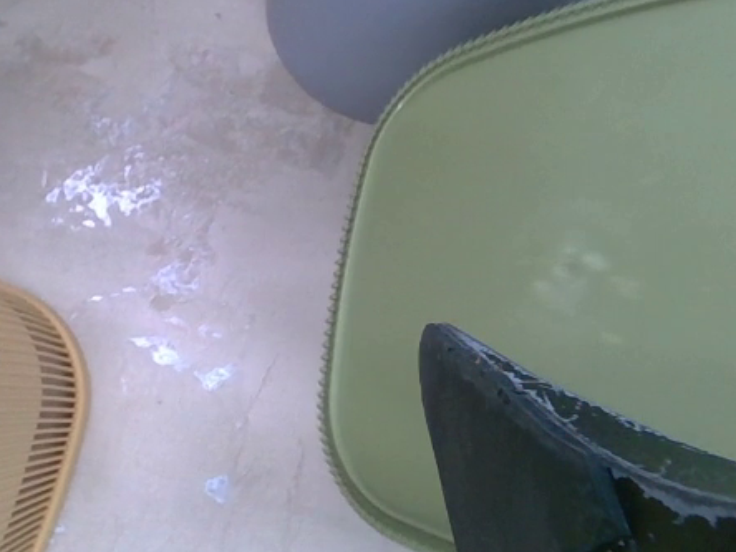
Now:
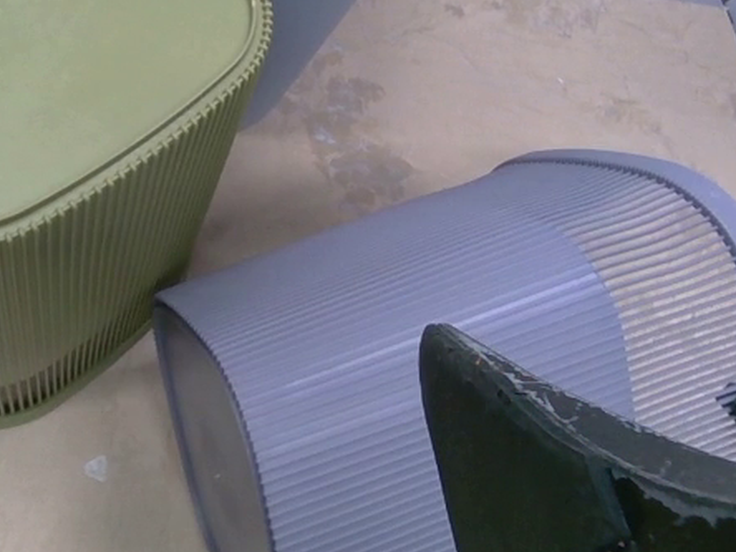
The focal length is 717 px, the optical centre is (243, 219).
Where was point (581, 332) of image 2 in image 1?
out of view
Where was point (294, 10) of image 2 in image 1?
[523, 9]
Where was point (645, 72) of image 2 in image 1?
out of view
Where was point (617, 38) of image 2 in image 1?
out of view
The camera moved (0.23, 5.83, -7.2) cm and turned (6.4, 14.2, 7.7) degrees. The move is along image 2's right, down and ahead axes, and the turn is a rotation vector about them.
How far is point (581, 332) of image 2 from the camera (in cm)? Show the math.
Same point in image 1: out of view, so can't triangulate
Depth: about 33.8 cm
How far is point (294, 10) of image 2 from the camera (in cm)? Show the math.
Same point in image 1: (523, 9)
Lens distortion: small
With the camera's turn undone = (523, 9) rotated by (-6.4, -14.2, -7.7) degrees = (306, 82)
Disparity in y = 82 - 10 = 72 px
Pixels from centre = 82 - 219 = -137 px
Depth = (focal length * move down - pixels from centre * move ahead) / disparity = (717 * 5.83 - (-137) * (-7.2)) / 72 = (4180.11 - 986.4) / 72 = 3193.71 / 72 = 44.4 cm
